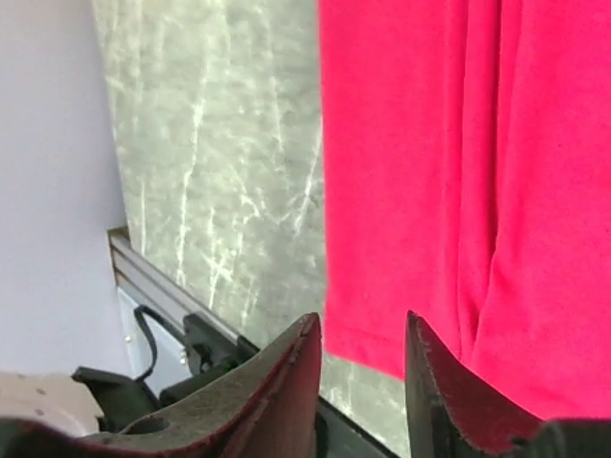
Operator: How far forward along the gripper's axis does the cloth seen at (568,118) sit relative to the gripper's fingertips? A rough figure will do. Answer in a sentence.
Robot: The fingertips would come level with the cloth after a forward move of 8 cm.
Operator: left or right of the gripper, the cloth? Answer in a sentence.
Robot: The side of the gripper that the cloth is on is the right.
